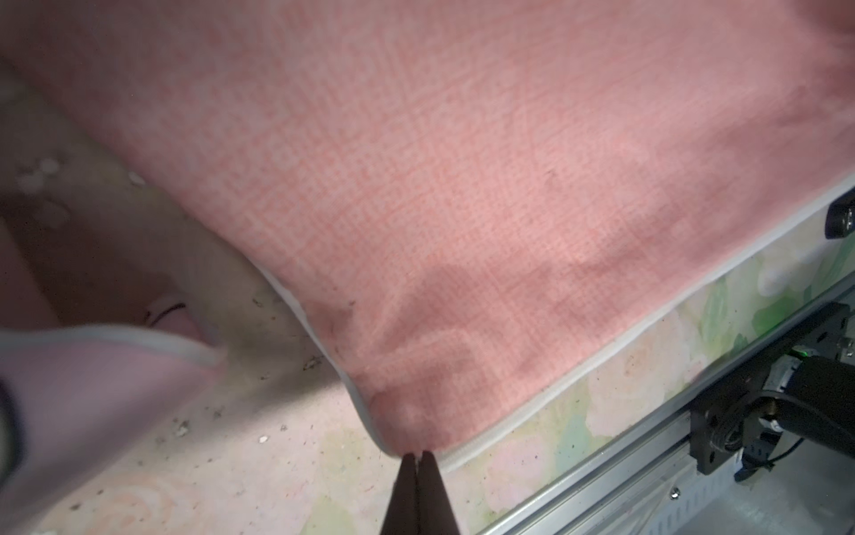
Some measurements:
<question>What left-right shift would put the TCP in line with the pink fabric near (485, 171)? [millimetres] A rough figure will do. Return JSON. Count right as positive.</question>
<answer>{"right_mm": 19}</answer>
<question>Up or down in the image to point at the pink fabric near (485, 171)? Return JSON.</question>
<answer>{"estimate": "up"}</answer>
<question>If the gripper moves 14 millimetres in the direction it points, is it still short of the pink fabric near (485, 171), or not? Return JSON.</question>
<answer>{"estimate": true}</answer>
